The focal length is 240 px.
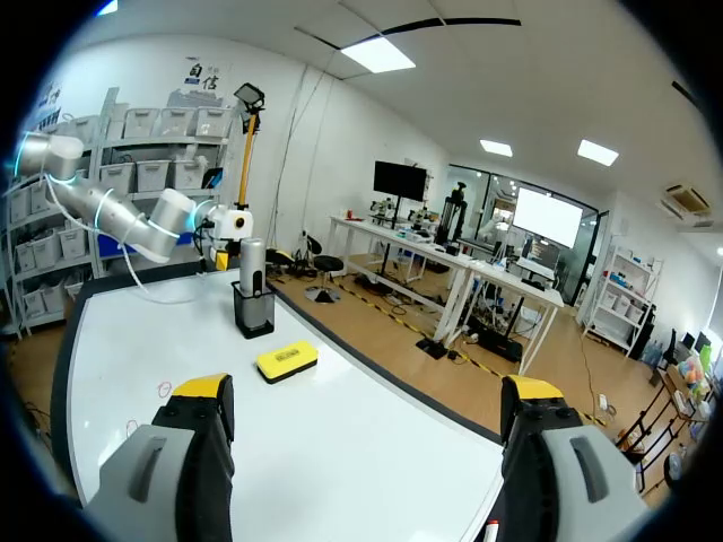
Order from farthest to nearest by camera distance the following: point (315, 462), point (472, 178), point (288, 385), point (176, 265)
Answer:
point (472, 178) > point (176, 265) > point (288, 385) > point (315, 462)

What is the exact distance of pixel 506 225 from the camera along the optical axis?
238.7 centimetres

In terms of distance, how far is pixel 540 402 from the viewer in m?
0.058

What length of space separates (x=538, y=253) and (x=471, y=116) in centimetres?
252.4

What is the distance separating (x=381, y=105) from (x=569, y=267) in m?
5.243

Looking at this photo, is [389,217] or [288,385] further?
[389,217]

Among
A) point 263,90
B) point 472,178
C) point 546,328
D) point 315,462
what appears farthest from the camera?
point 472,178

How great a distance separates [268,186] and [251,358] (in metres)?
2.420

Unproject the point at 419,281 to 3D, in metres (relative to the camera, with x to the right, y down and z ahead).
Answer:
(0.756, 0.076, 3.410)

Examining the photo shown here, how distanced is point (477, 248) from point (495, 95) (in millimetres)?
2050

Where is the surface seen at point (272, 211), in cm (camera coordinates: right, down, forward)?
(-107.9, -73.8, 249.4)

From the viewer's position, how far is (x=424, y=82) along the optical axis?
2209 millimetres

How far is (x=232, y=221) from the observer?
0.428 m

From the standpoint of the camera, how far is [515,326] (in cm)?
236.6

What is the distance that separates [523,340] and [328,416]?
106.09 inches

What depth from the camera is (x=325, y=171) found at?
2.848m

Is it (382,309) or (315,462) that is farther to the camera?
(382,309)

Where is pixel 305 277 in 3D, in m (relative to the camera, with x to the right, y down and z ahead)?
(-0.740, 0.008, 2.777)

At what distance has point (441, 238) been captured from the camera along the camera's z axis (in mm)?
3860

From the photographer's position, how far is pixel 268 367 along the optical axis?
0.343 m

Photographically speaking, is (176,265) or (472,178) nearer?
(176,265)

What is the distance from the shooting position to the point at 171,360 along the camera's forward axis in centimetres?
30.0

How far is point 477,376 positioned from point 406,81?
337.3 centimetres
